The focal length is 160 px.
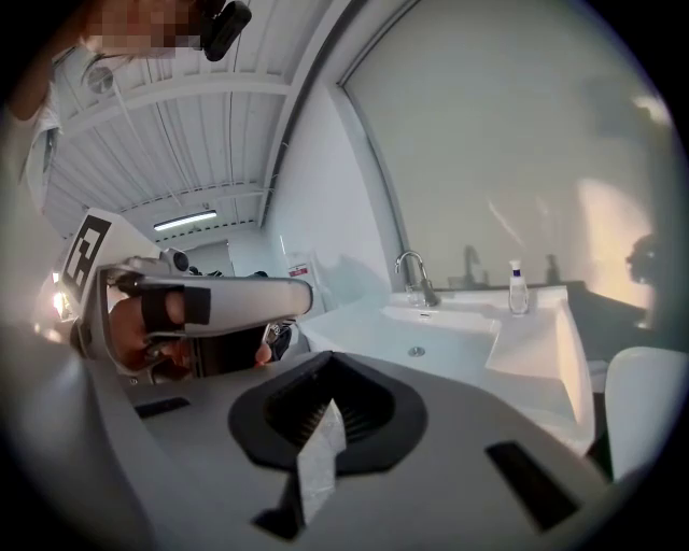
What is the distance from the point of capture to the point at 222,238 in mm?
3544

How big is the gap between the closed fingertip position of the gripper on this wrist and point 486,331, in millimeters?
538

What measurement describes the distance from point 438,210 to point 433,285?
39.5cm

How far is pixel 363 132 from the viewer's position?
917 mm

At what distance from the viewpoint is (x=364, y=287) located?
114.1 cm

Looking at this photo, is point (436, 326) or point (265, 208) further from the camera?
point (265, 208)

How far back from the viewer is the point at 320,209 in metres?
1.400

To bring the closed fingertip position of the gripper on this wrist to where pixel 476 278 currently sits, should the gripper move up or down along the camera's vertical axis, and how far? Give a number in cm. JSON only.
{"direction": "up", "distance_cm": 3.8}

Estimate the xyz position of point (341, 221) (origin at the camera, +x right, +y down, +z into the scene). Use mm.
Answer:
(13, -401, 1176)

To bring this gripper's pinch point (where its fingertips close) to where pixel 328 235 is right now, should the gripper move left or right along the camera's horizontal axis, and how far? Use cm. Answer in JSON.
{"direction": "left", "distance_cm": 9.0}

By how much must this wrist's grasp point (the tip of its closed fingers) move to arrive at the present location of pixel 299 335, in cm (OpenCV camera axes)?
(-39.2, 54.7, 143.0)

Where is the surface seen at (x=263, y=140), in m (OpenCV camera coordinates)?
(-0.998, -1.752, 1.641)

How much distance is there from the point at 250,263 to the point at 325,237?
323.9cm

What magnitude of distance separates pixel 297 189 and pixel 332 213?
0.815 meters

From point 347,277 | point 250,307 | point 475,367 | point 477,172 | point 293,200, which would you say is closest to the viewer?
point 250,307

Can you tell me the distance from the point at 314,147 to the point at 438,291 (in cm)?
149.3

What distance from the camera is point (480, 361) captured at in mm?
273

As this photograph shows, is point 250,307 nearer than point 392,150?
Yes

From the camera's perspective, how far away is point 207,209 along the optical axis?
8.527 ft

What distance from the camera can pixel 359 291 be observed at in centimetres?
120.5

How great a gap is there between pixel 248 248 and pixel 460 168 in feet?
14.407

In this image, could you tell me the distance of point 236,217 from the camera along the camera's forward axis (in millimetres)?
3487

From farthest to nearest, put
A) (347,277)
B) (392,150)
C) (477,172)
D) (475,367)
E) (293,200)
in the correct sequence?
(293,200), (347,277), (392,150), (477,172), (475,367)

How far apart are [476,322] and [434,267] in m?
0.414

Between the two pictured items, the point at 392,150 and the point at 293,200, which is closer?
the point at 392,150

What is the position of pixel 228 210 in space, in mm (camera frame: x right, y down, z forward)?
(-2434, -1414, 3023)

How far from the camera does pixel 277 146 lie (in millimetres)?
1640
